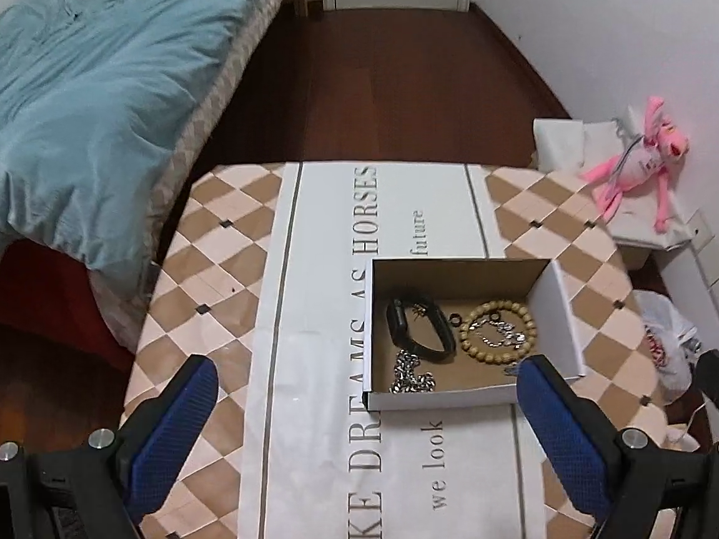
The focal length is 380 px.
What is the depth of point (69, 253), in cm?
36.5
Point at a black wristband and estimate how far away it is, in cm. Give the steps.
Position in the image: (401, 338)
Edge pixels: (411, 293), (428, 361)
Size in pixels = √((428 − 411)² + (361 − 293)²) = 70 px
Real size ≈ 6.9 cm
Distance from the camera = focal length × real size ÷ size in pixels = 380 × 6.9 ÷ 70 = 37.5 cm
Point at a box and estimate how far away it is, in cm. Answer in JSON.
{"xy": [457, 285], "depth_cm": 36.8}
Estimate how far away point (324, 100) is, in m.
1.413
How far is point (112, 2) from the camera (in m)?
1.047
